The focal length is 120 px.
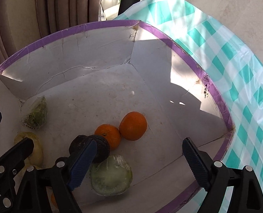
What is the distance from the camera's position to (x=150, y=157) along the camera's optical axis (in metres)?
0.188

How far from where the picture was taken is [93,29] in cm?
17.2

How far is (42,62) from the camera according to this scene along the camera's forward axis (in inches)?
6.61

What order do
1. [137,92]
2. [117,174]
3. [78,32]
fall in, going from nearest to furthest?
[117,174] → [78,32] → [137,92]

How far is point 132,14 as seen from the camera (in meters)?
0.193

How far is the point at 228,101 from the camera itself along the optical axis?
11.67 inches

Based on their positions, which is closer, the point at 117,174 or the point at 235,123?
the point at 117,174

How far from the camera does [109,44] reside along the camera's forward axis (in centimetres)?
21.4

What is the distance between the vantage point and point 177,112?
8.08 inches

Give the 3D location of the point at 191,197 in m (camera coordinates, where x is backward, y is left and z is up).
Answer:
(-0.065, -0.045, -0.072)

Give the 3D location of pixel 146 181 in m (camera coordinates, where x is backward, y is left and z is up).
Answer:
(-0.159, -0.022, -0.118)

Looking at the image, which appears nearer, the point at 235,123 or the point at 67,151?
the point at 67,151

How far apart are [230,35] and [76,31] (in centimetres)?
50.1

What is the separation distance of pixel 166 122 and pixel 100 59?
18.8 centimetres

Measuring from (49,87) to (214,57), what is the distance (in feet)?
1.542

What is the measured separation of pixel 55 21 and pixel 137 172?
2.616 feet

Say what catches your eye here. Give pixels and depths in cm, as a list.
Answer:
- white box [76,43]: 18.1 cm

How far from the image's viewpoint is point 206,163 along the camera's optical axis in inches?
2.52
